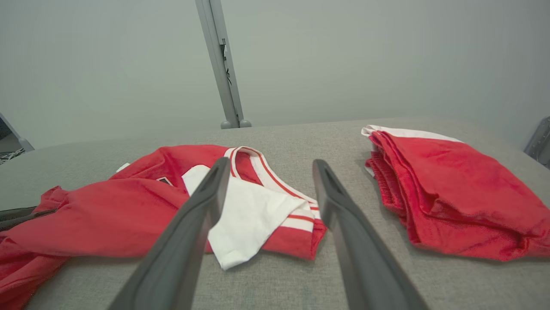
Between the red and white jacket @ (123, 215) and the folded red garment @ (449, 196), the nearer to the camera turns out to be the folded red garment.
